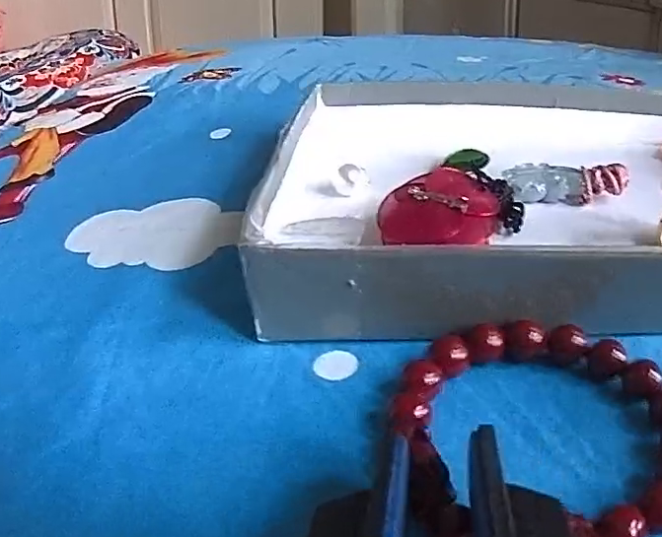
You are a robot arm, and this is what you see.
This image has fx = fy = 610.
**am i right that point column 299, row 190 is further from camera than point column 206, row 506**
Yes

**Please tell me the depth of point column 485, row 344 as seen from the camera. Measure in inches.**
6.5 inches

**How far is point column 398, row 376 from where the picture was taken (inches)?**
6.5 inches

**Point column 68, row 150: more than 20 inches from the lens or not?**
No

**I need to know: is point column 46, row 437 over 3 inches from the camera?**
Yes

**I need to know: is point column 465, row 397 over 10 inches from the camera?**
No

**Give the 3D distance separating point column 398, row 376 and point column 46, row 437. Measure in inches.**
4.0 inches

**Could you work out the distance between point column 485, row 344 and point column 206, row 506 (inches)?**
3.4 inches

